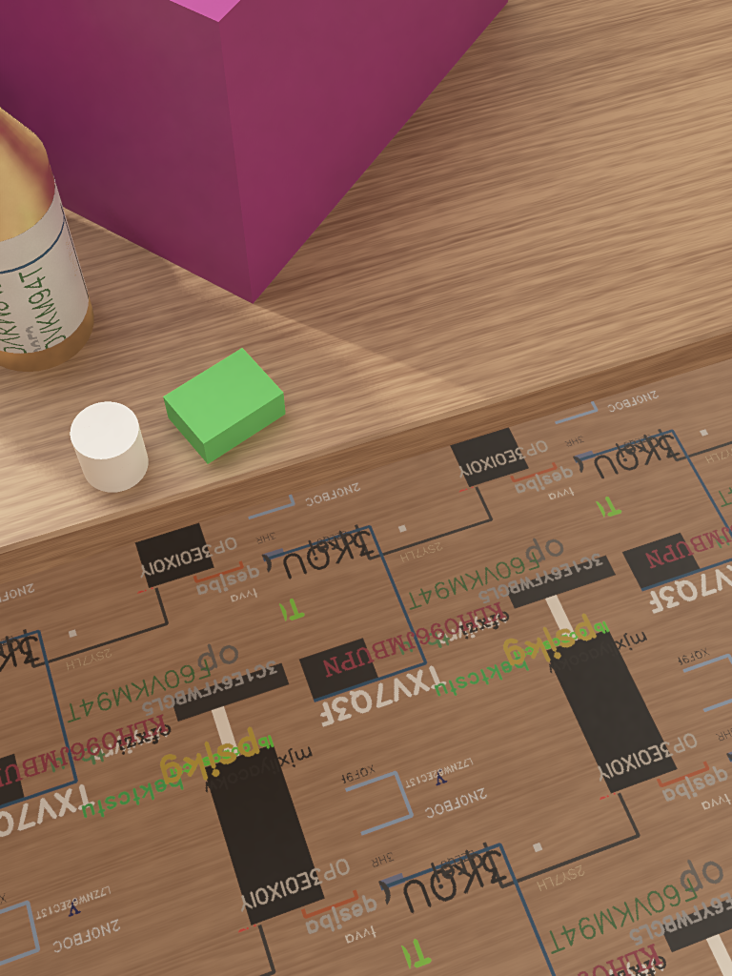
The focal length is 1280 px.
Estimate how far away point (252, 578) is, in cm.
142.1
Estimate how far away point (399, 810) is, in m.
1.29
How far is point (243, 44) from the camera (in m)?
0.51
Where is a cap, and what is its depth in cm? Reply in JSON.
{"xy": [110, 446], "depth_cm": 55.3}
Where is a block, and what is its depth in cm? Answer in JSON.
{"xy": [225, 405], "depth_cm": 57.7}
